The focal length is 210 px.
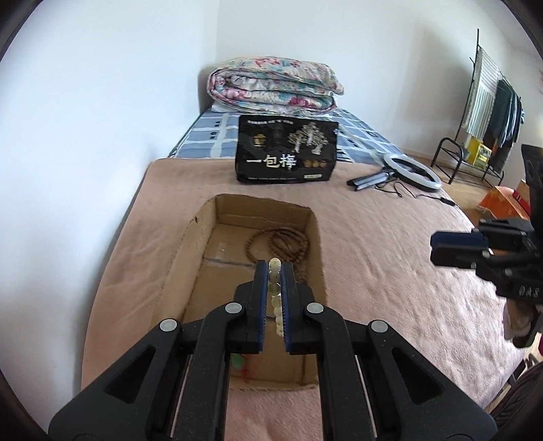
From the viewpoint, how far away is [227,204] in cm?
33.2

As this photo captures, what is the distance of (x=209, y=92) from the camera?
0.883 m

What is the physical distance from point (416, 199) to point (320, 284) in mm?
463

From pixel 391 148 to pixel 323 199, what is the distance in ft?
2.290

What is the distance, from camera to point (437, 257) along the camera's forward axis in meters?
0.120

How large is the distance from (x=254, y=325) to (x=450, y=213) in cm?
68.1

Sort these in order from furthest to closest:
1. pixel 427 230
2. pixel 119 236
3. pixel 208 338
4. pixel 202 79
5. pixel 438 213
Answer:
pixel 202 79 → pixel 438 213 → pixel 427 230 → pixel 119 236 → pixel 208 338

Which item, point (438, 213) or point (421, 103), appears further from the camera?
point (421, 103)

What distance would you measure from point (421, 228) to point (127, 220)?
2.083ft

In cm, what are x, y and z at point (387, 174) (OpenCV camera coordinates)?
(33.8, -11.5, 54.3)

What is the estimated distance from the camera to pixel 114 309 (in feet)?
0.677

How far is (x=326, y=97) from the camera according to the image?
1.001 m

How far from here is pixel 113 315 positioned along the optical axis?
0.198 m

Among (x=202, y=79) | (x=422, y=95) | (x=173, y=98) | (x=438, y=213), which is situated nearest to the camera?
(x=438, y=213)

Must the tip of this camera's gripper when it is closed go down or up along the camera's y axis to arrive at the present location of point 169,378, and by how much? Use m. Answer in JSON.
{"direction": "down", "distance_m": 0.017}

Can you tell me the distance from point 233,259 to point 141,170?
0.332 metres

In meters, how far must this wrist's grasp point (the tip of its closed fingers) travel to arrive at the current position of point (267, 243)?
0.198

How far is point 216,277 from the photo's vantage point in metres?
0.273

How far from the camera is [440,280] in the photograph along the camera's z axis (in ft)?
0.952

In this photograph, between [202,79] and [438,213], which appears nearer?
[438,213]

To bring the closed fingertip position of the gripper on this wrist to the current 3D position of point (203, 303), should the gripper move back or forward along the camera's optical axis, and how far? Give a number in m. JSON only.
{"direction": "forward", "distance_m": 0.112}

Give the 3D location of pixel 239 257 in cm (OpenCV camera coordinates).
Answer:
(-4.8, 6.5, 30.3)

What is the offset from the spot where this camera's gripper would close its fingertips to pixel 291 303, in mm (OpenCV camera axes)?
(8, 3, -48)

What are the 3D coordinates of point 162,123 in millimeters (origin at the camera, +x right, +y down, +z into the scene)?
(-326, -267, 523)

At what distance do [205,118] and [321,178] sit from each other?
0.709 meters

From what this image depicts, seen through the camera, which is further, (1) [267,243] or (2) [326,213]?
(2) [326,213]

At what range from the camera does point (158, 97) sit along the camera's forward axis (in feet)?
1.505
